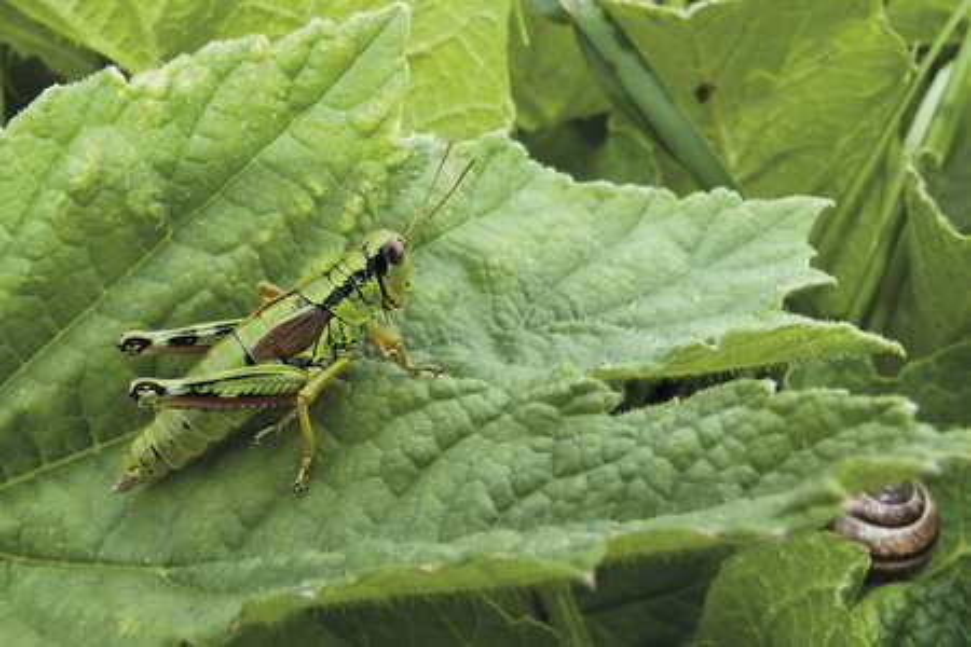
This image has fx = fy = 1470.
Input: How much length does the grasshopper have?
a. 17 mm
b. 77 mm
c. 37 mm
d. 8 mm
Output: c
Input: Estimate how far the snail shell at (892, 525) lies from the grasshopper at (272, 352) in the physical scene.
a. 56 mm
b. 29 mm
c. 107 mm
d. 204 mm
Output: a
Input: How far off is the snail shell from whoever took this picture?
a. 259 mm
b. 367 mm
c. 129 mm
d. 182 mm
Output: c
